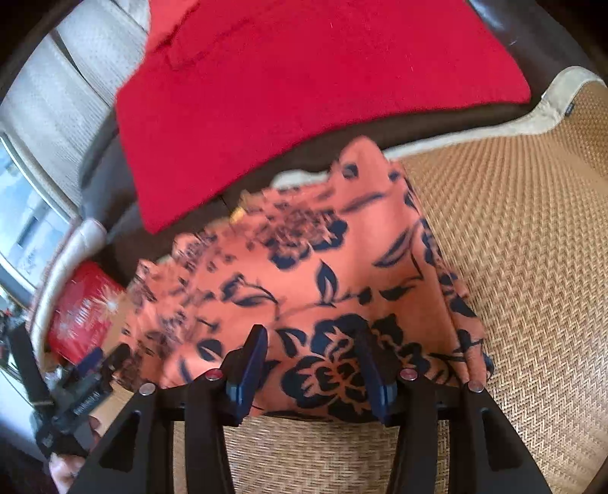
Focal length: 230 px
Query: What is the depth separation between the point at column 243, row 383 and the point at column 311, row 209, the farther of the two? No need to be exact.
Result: 14 centimeters
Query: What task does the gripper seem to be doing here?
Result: It seems to be folding or handling cloth items on a woven mat.
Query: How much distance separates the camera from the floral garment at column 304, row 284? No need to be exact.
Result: 16 centimeters
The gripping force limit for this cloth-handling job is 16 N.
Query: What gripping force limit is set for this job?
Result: 16 N
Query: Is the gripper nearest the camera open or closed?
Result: The gripper is open, with its two fingers apart.
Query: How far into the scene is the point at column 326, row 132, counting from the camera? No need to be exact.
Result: 33 centimeters
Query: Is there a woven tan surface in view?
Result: Yes, a woven tan surface is in view.
